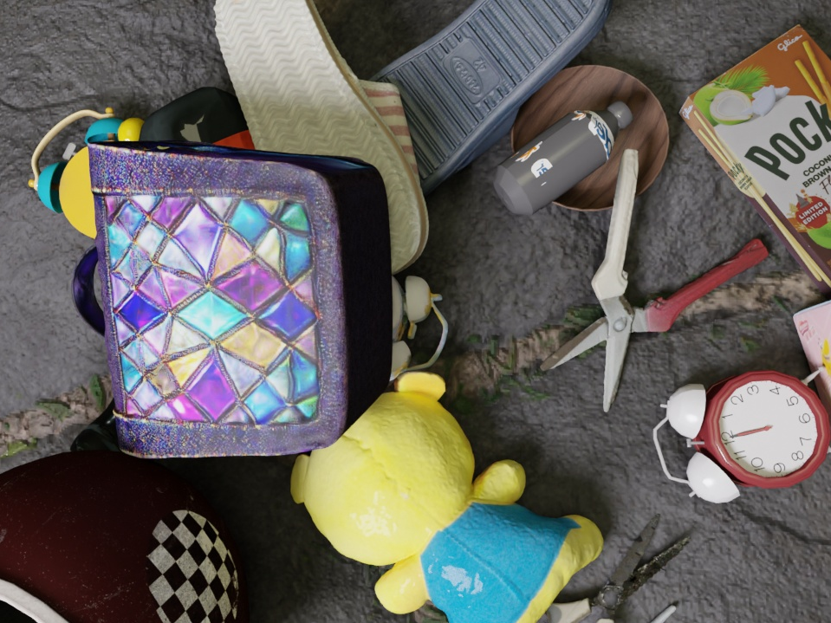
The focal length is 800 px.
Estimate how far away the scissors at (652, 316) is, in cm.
60.2
